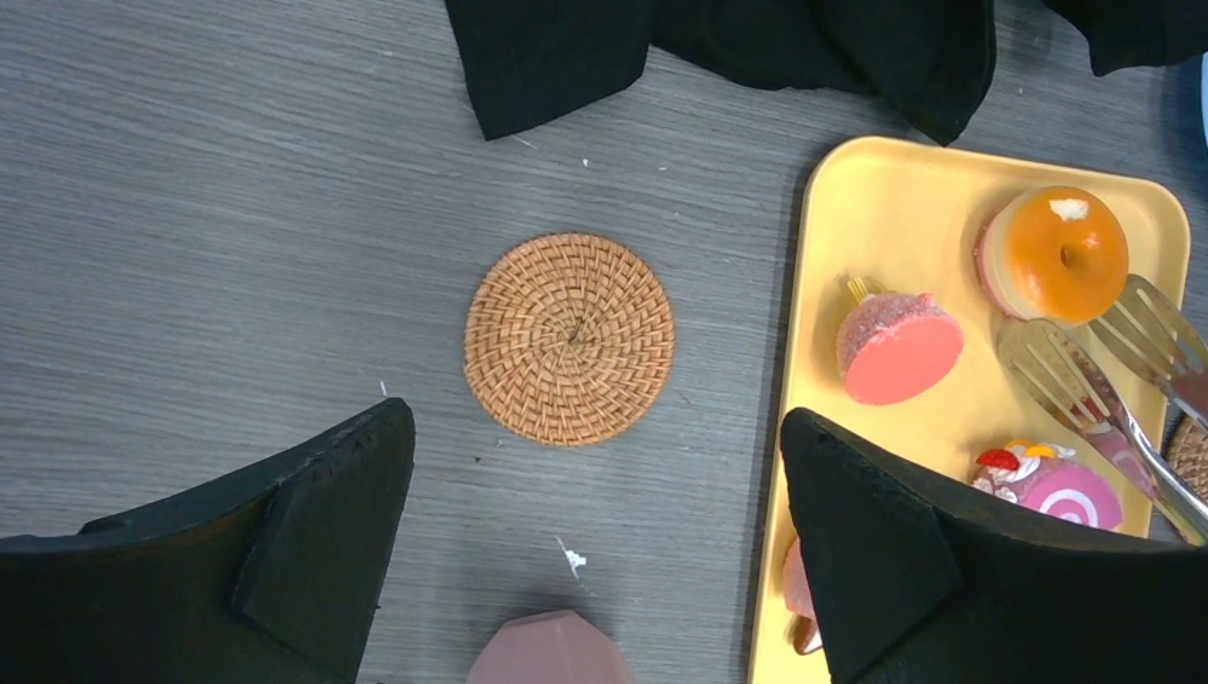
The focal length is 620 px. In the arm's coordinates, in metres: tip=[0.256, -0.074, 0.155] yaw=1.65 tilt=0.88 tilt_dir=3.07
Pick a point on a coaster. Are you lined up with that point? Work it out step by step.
Coaster: at (567, 327)
Going straight down, the gripper lands at: (542, 382)
Offset right in the image ~ 0.011 m
Offset up in the image ~ 0.025 m
Image right, in the arm's axes = (cos(yaw), sin(yaw)) = (cos(1.65), sin(1.65)) = (-0.079, 0.997)
Image up, in the arm's axes = (-sin(yaw), cos(yaw)) = (-0.997, -0.079)
Move = offset right * image right + offset up * image up = 0.011 * (-0.079, 0.997) + 0.025 * (-0.997, -0.079) = (-0.026, 0.009) m
New position = tip + move = (0.256, -0.074) + (-0.026, 0.009) = (0.230, -0.065) m
Distance to move = sqrt((-0.026)**2 + 0.009**2) = 0.028 m
Lined up (within 0.02 m)? 0.028 >= 0.02, so no
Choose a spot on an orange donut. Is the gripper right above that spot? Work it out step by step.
Orange donut: at (1050, 252)
Going straight down, the gripper lands at: (542, 382)
Offset right in the image ~ 0.237 m
Offset up in the image ~ 0.061 m
Image right, in the arm's axes = (cos(yaw), sin(yaw)) = (cos(1.65), sin(1.65)) = (-0.079, 0.997)
Image up, in the arm's axes = (-sin(yaw), cos(yaw)) = (-0.997, -0.079)
Move = offset right * image right + offset up * image up = 0.237 * (-0.079, 0.997) + 0.061 * (-0.997, -0.079) = (-0.080, 0.231) m
New position = tip + move = (0.256, -0.074) + (-0.080, 0.231) = (0.176, 0.157) m
Distance to move = sqrt((-0.080)**2 + 0.231**2) = 0.244 m
Lined up (within 0.02 m)? 0.244 >= 0.02, so no
